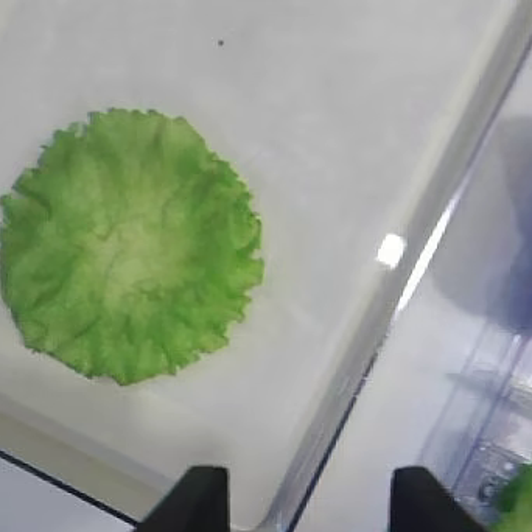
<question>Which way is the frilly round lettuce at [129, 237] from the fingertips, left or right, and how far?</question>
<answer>left: 7.8 cm</answer>
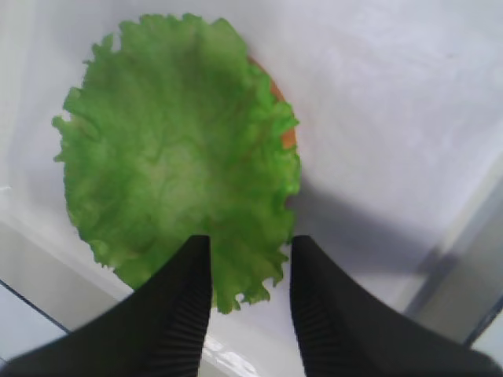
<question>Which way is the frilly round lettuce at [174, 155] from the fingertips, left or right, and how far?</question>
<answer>left: 3.1 cm</answer>
